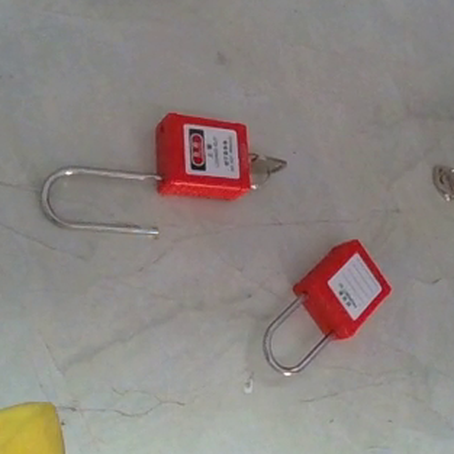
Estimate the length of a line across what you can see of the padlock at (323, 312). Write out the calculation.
True span ≈ 3.9 cm
Endpoints: (297, 284), (347, 337)
Span in pixels = √((347 - 297)² + (337 - 284)²) = 73 px
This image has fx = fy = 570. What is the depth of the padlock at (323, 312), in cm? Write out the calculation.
Depth = focal length · true span / span in pixels = 570 · 3.9 / 73 = 30.5 cm
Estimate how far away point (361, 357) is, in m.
0.33
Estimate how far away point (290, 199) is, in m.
0.34
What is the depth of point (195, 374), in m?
0.28
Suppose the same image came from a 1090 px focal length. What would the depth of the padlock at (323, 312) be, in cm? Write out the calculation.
Depth = focal length · true span / span in pixels = 1090 · 3.9 / 73 = 58.2 cm
